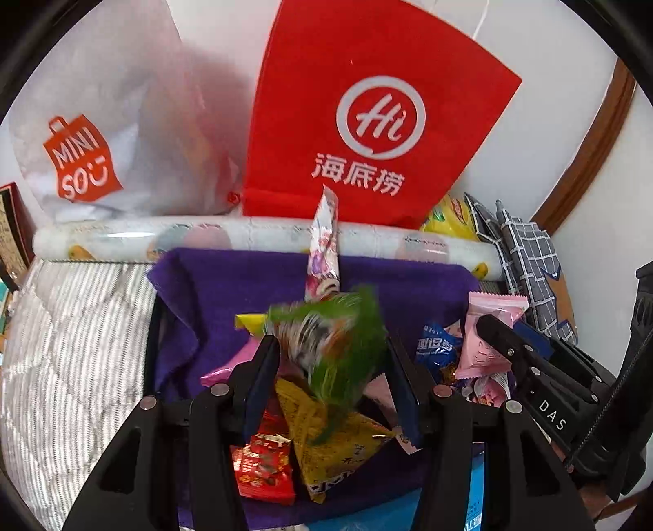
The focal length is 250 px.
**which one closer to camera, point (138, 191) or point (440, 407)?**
point (440, 407)

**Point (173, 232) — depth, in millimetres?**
183

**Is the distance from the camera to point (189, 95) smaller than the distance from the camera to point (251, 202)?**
yes

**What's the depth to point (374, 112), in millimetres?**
184

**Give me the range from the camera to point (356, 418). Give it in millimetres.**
109

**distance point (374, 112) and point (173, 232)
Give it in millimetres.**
204

